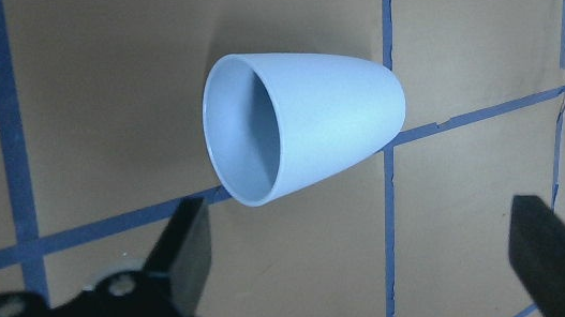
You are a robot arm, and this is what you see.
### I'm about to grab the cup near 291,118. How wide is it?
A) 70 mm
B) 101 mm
A

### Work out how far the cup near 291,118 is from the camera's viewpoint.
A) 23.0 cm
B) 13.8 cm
A

